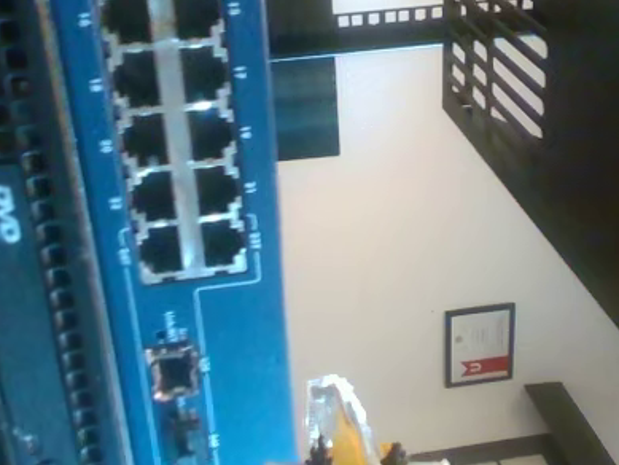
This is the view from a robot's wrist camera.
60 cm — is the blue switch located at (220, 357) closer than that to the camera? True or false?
True

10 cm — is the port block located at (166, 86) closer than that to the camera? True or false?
False

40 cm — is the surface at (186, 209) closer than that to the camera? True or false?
True

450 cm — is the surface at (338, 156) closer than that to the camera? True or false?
True

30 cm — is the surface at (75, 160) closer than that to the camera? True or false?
True

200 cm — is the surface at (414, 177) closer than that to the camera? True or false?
False

